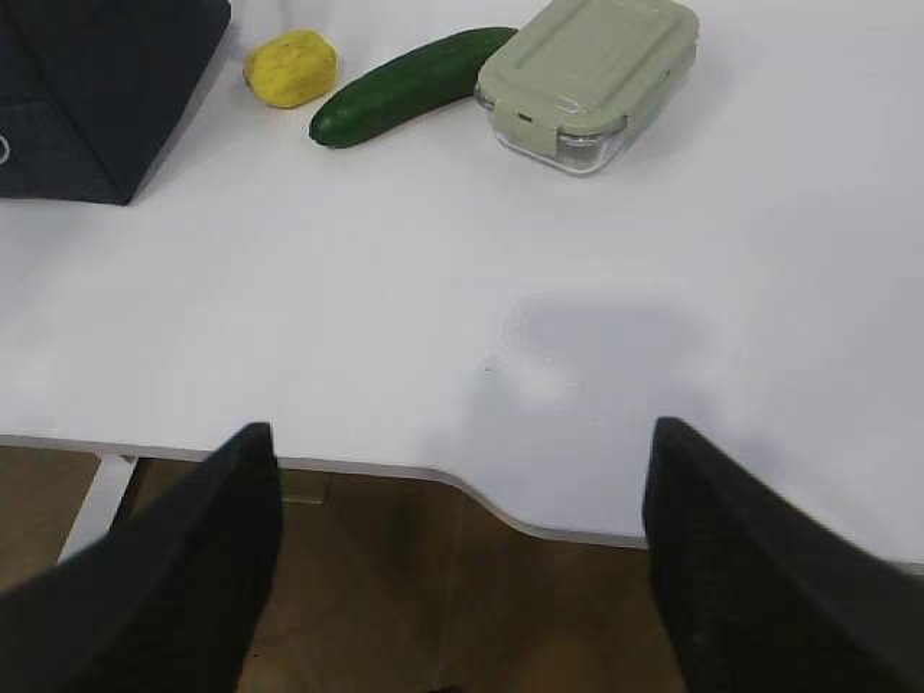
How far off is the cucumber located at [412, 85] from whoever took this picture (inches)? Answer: 19.2
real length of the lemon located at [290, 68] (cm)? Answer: 6.9
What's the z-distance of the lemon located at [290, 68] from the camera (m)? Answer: 0.512
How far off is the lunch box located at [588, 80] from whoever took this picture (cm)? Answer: 43.3
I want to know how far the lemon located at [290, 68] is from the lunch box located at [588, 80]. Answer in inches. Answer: 8.6
